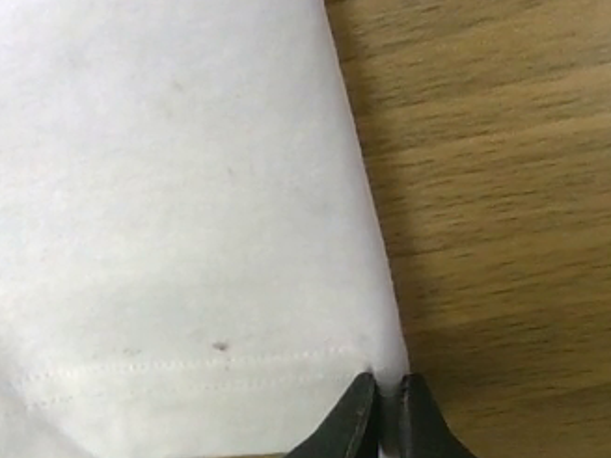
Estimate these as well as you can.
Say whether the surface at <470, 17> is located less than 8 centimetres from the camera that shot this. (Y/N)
N
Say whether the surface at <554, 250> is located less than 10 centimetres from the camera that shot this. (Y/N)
N
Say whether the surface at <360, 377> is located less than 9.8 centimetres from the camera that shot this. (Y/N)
N
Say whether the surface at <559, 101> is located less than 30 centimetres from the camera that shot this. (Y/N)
Y
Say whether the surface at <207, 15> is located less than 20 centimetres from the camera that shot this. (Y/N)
Y
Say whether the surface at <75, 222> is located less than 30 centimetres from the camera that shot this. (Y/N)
Y
